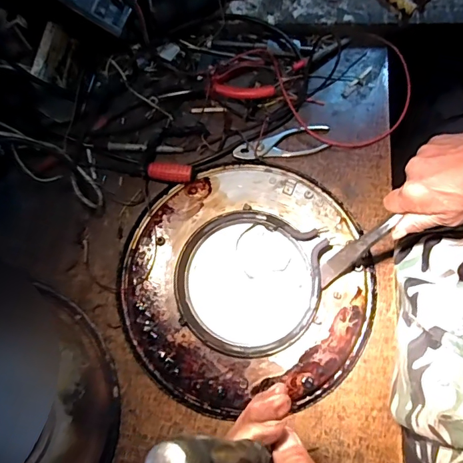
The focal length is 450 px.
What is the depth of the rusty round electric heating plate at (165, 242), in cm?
53.3
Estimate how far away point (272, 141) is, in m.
0.571
